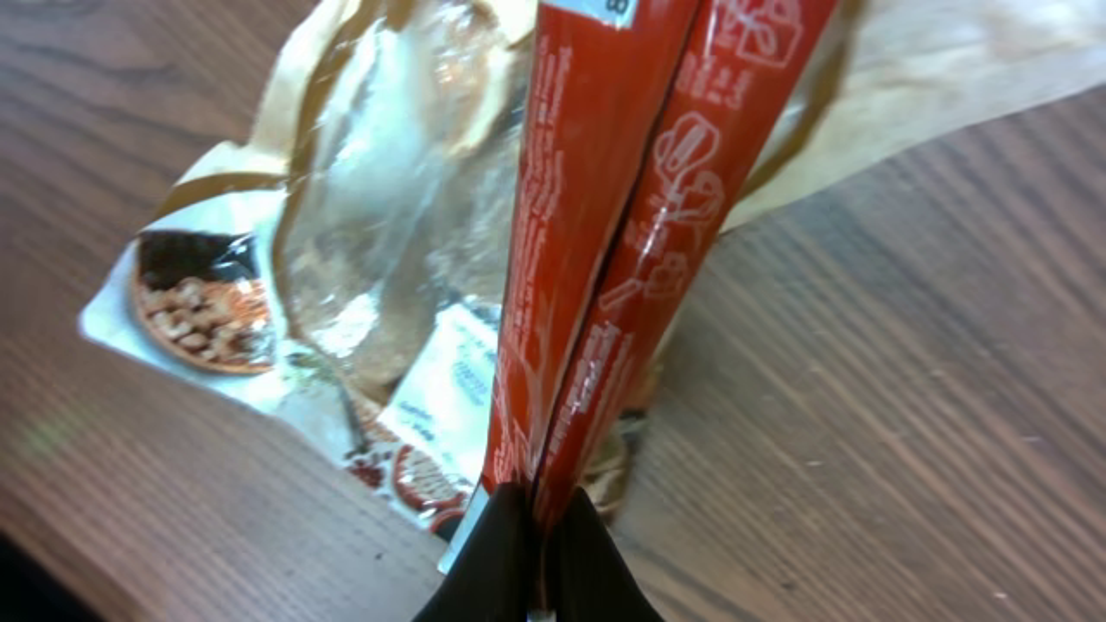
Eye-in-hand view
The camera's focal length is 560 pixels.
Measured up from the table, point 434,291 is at 2.1 cm.
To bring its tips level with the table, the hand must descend 6.4 cm.
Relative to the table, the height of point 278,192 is 2.0 cm.
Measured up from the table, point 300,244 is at 2.1 cm.
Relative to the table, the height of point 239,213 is 2.2 cm.
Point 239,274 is 2.2 cm above the table.
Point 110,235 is 0.0 cm above the table.
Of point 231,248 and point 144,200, point 144,200 is lower.
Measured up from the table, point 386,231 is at 2.0 cm.
